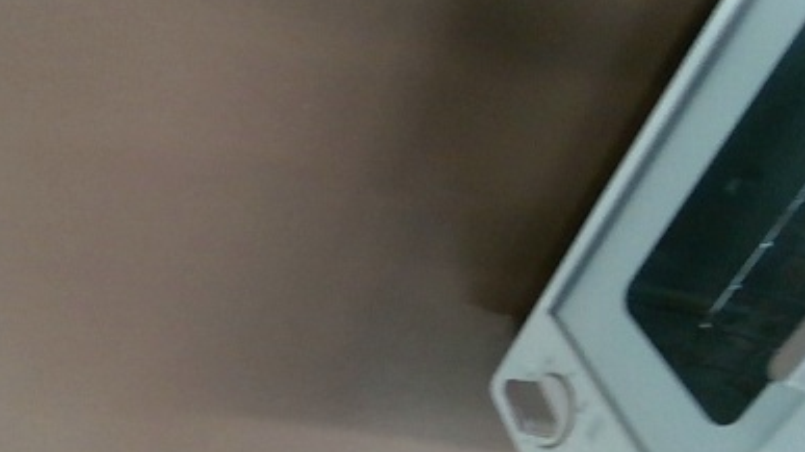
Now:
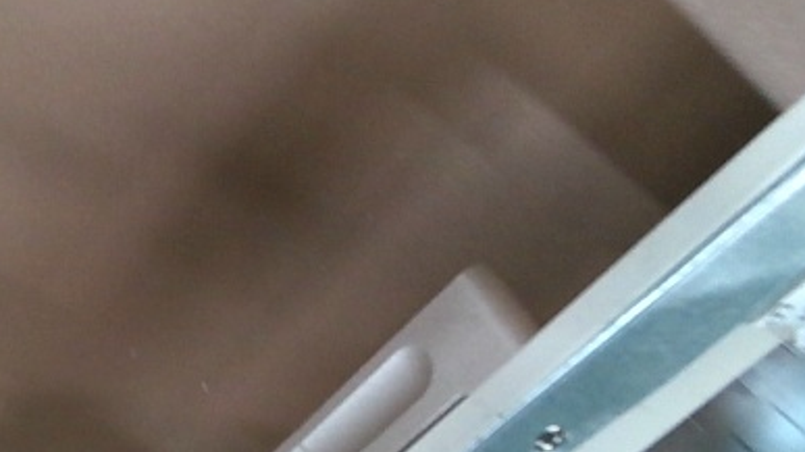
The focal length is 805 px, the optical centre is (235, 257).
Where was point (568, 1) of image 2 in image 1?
out of view
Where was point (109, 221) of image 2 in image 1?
out of view
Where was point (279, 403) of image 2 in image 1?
out of view
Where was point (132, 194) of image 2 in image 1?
out of view
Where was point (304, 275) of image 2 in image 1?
out of view
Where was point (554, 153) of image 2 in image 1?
out of view
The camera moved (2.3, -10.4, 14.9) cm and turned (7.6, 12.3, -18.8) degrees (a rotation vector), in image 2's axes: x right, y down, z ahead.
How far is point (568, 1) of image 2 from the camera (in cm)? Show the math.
Match in image 1: out of view, so can't triangulate
Depth by eye: about 17.8 cm
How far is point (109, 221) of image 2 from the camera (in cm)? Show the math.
Match in image 1: out of view, so can't triangulate
Depth by eye: about 19.1 cm
